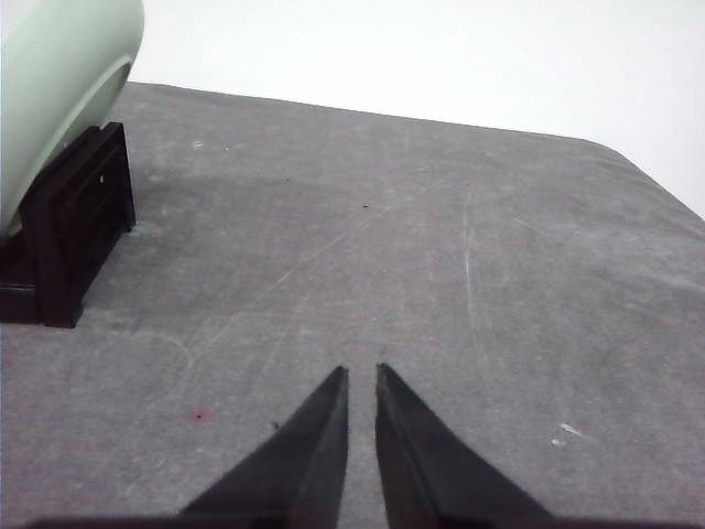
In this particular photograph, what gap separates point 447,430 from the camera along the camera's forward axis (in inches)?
3.62

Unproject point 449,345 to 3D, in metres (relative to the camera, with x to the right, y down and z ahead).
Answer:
(0.055, 0.052, 0.315)

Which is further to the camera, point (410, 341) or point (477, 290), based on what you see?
point (477, 290)

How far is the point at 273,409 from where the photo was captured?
25.5 centimetres

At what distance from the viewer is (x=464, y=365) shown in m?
0.302

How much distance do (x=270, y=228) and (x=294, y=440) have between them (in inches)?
12.84

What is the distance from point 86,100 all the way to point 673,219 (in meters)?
0.555

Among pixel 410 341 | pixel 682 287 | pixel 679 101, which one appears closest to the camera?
pixel 410 341

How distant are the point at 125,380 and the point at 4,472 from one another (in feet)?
0.206

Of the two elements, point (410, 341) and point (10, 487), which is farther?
point (410, 341)

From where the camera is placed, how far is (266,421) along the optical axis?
24.8 cm

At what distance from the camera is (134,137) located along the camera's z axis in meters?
0.512

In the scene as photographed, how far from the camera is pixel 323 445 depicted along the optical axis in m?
0.085

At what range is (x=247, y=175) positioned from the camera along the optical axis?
47.5 centimetres

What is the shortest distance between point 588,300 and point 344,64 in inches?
17.78

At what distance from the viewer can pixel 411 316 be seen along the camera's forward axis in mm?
334

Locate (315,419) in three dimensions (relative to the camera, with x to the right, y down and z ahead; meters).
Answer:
(-0.009, 0.030, 0.094)

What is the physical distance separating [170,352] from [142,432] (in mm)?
53

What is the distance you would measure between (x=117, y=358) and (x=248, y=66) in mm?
503

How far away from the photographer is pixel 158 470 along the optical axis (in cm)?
21.9

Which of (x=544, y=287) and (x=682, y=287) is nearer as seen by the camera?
(x=544, y=287)

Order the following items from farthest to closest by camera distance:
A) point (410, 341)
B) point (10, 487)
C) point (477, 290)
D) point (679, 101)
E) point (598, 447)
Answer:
1. point (679, 101)
2. point (477, 290)
3. point (410, 341)
4. point (598, 447)
5. point (10, 487)

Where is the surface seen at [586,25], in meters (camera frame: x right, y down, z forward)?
(0.287, -0.304, 0.641)
